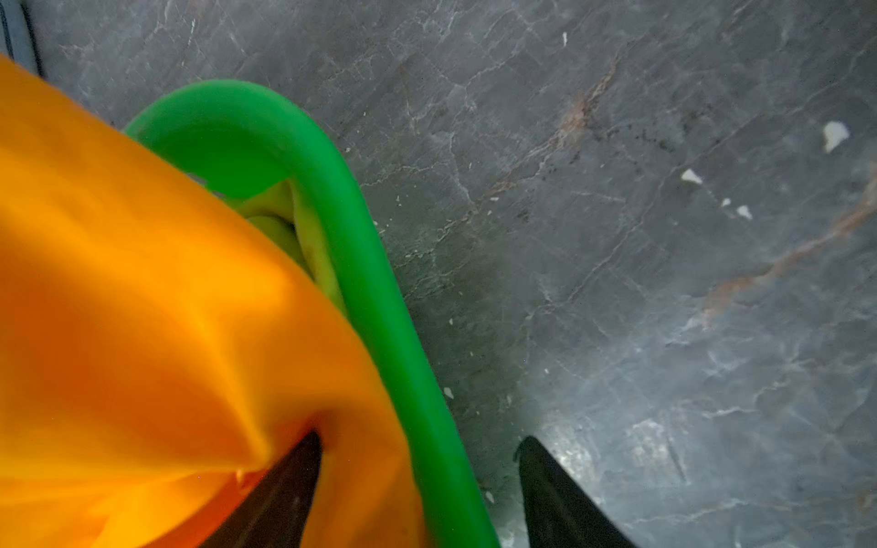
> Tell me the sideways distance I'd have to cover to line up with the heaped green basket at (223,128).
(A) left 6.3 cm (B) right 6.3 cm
(A)
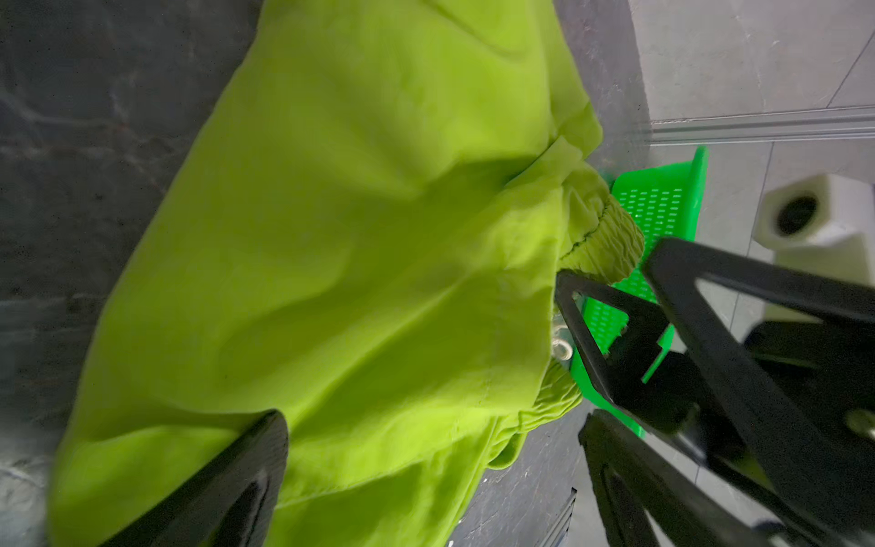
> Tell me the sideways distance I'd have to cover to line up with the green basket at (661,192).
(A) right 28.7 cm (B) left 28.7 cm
(A)
